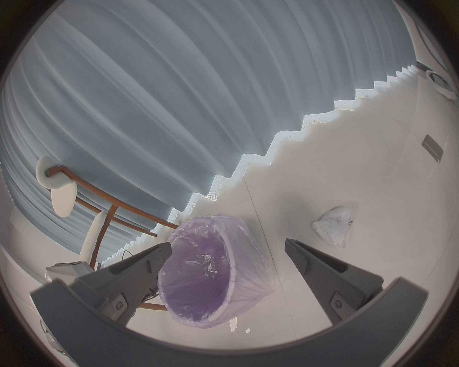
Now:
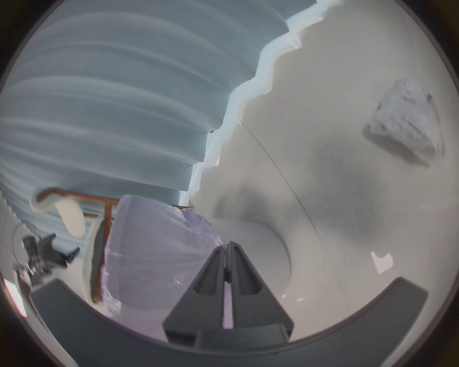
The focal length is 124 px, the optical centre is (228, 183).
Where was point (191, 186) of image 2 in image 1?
[187, 209]
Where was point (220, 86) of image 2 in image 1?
[238, 148]
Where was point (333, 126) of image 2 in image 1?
[296, 213]
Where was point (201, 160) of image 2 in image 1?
[204, 193]
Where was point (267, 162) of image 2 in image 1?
[255, 218]
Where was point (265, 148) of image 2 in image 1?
[256, 208]
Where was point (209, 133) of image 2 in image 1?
[216, 175]
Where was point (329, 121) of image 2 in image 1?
[295, 209]
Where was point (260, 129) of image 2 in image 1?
[256, 195]
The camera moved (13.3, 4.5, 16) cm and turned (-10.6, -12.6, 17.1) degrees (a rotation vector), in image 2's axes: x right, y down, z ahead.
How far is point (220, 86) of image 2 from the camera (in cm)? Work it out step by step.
Match in image 1: (238, 148)
Lens distortion: too large to triangulate
Estimated depth ≈ 37.0 cm
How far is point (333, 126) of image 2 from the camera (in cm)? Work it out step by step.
Match in image 1: (296, 213)
Lens distortion: too large to triangulate
Estimated depth ≈ 15.2 cm
